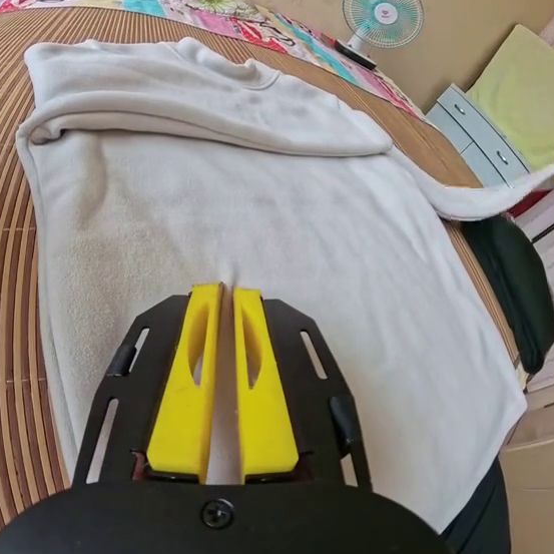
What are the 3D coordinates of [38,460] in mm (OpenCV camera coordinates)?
(-110, 88, 84)

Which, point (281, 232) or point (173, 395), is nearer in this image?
point (173, 395)

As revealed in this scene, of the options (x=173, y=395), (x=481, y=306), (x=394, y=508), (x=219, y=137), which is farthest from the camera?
(x=481, y=306)

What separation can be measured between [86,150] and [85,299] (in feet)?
0.39

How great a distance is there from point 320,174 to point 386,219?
102 mm

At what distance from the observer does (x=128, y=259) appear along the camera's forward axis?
0.15 m

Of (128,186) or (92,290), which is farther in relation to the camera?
(128,186)

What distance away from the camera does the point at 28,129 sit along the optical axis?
0.460 feet

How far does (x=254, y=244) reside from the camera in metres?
0.22

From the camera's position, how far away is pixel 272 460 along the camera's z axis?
0.06 m

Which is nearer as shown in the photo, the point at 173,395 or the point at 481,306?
the point at 173,395

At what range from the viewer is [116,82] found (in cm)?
20.4

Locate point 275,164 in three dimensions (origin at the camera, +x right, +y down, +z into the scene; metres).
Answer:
(0.001, -0.119, 0.290)

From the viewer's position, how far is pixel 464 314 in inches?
13.58

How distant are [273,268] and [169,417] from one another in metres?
0.16

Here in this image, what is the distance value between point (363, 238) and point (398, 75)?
2.12 m

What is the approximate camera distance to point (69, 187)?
14.5 cm

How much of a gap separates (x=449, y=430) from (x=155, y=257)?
308mm

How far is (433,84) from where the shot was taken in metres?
1.80

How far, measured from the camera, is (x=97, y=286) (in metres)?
0.13

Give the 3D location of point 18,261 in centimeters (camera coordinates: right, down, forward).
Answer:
(-15.2, -1.2, 12.3)

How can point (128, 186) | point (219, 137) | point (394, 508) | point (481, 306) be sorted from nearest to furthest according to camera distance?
point (394, 508) → point (128, 186) → point (219, 137) → point (481, 306)

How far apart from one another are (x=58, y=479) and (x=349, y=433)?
134 mm
